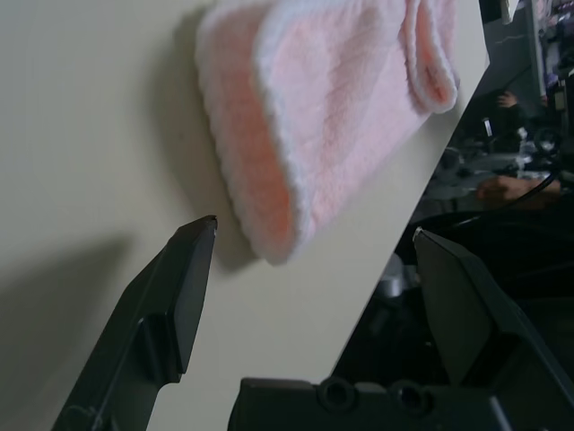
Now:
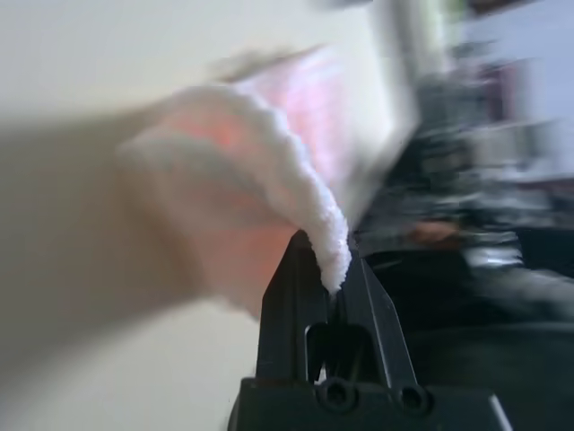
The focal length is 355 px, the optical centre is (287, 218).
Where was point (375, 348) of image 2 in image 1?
on the gripper
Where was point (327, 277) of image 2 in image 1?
moved
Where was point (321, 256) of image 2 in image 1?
moved
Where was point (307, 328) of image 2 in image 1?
on the gripper
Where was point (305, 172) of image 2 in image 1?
moved
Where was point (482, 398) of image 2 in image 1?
on the gripper
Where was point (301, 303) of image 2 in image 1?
on the gripper
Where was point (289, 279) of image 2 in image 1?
on the gripper
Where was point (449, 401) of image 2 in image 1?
on the gripper
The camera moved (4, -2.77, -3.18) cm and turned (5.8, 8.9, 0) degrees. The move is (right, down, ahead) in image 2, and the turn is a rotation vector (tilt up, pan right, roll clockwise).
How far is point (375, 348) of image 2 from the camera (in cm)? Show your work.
Match in image 1: it moves with the camera, so can't triangulate
Depth ≈ 7.6 cm
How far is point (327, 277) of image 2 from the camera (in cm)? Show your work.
Match in image 1: it moved, so can't triangulate
Depth ≈ 9.3 cm
